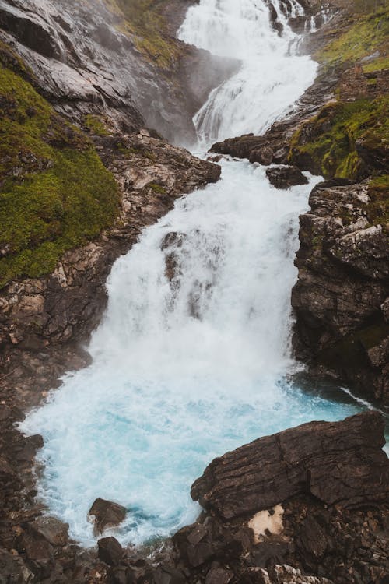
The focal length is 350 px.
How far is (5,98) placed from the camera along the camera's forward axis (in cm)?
1928

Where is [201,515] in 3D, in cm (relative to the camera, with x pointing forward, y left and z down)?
(820, -17, 516)

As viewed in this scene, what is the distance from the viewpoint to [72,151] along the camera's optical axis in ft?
67.0

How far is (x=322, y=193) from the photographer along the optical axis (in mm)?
15539

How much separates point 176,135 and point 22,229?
82.1ft

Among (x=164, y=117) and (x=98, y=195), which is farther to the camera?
(x=164, y=117)

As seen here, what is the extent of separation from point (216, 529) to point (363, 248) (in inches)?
383

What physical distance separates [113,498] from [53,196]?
1325 centimetres

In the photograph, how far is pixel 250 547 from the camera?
707cm

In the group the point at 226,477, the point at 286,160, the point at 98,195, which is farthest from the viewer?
the point at 286,160

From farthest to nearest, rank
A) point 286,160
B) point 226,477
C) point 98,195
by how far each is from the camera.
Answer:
point 286,160
point 98,195
point 226,477

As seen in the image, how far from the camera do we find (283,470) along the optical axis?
818cm

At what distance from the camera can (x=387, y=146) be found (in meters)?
15.4

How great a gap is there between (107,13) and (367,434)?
1818 inches

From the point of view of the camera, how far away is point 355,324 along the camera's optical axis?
12.7 meters

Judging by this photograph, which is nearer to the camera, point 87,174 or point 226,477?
point 226,477

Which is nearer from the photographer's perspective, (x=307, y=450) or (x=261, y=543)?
(x=261, y=543)

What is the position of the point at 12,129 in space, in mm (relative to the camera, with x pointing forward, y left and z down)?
(18094, 9319, -8286)

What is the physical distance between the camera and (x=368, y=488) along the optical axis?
309 inches

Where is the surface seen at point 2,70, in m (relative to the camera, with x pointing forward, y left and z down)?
(20.81, 11.27, -13.00)

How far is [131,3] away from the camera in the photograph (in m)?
46.4

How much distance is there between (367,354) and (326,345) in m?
1.86

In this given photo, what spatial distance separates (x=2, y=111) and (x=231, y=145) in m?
16.2
